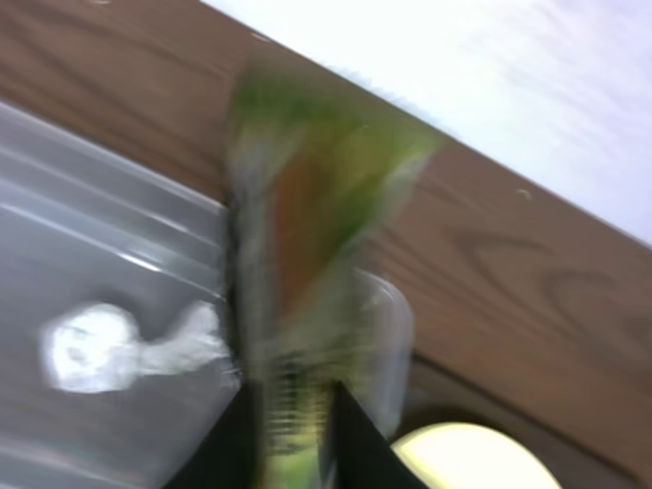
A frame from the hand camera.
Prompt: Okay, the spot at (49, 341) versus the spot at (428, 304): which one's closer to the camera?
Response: The spot at (49, 341)

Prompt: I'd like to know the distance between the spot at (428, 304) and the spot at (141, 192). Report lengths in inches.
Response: About 8.8 inches

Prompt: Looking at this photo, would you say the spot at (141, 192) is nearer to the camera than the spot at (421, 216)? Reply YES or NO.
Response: YES

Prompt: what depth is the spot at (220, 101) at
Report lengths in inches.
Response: About 12.9 inches

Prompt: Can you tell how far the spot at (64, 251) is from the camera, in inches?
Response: About 9.7 inches

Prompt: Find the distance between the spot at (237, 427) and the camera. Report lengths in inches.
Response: About 2.7 inches

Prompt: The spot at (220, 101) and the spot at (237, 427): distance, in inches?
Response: About 11.9 inches

